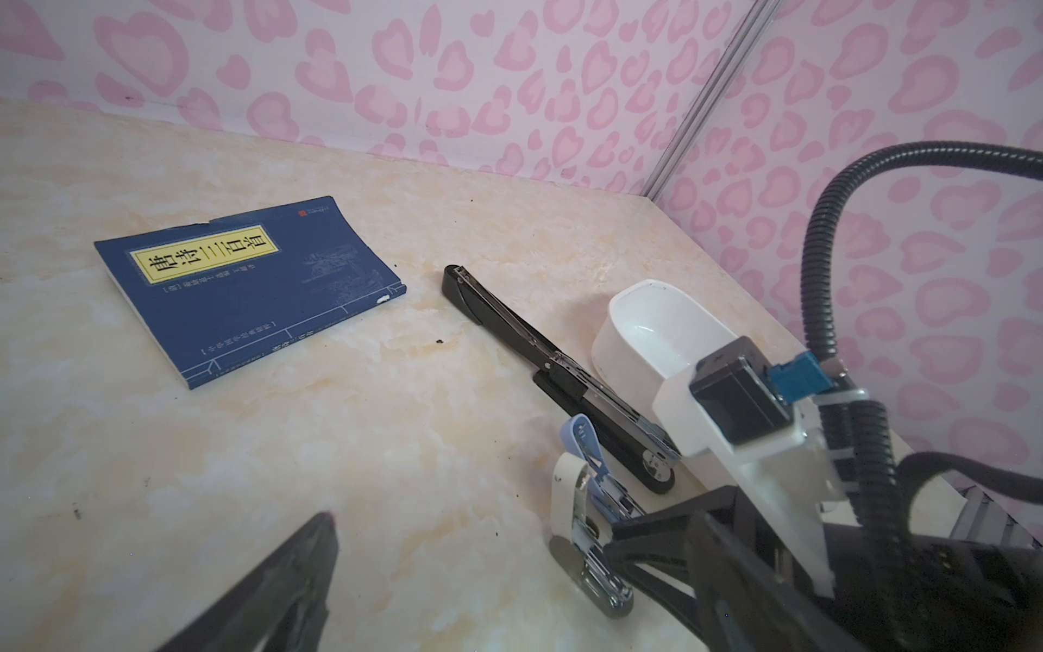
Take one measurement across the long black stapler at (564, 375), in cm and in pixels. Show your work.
Physical size ≈ 28.8 cm
Edge pixels: (445, 267), (674, 476)
Size in pixels = √((674 - 445)² + (476 - 267)²) = 310 px
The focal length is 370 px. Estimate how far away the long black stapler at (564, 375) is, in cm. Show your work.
Depth = focal length × physical size / size in pixels = 370 × 28.8 / 310 = 34.4 cm
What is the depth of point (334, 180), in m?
0.462
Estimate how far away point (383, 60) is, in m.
0.499
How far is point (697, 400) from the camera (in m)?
0.156
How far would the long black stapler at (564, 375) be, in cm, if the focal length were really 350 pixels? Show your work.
Depth = focal length × physical size / size in pixels = 350 × 28.8 / 310 = 32.5 cm
